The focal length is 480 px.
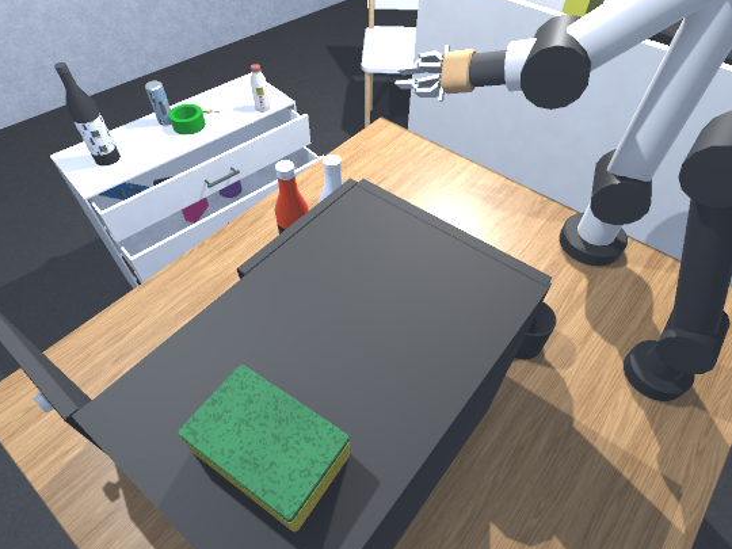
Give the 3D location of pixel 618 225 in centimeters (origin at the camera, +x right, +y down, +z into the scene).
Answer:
(47.3, -9.1, 90.9)

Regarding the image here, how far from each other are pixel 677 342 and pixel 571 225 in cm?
35.6

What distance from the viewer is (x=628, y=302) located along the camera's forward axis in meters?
0.90

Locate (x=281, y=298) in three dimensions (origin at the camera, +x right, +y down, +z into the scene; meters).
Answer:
(-0.088, 0.026, 0.496)

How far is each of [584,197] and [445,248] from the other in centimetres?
81.0

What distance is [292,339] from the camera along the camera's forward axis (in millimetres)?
465

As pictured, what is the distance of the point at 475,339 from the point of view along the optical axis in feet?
1.53

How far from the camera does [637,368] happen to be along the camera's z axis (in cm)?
77.8

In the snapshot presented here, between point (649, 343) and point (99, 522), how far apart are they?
89.3cm

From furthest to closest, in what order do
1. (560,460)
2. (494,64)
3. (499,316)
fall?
(494,64)
(560,460)
(499,316)

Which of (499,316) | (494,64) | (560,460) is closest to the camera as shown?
(499,316)

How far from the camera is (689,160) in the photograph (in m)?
0.53

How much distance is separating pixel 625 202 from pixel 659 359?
0.28m

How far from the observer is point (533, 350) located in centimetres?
80.2

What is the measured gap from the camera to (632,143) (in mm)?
790

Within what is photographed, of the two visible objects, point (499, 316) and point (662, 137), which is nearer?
point (499, 316)

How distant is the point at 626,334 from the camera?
0.86 meters

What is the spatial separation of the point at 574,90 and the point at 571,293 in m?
0.38

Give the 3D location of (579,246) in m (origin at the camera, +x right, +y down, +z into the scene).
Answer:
(0.418, -0.055, 0.948)

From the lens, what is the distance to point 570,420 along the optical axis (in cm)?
75.6

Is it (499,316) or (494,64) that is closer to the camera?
(499,316)

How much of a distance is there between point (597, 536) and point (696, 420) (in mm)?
264
